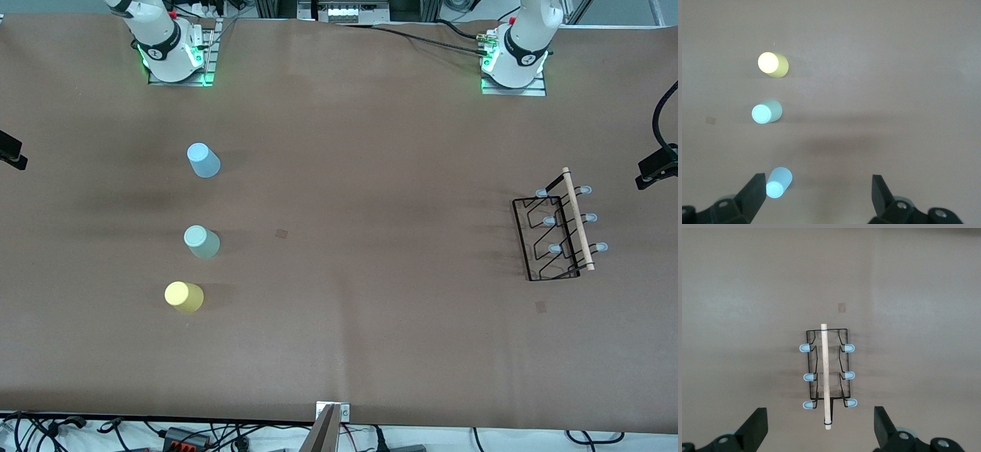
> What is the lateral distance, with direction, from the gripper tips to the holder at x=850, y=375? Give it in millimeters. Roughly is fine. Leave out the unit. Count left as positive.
-52
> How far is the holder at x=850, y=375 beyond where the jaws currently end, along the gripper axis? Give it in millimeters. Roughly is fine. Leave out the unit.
280
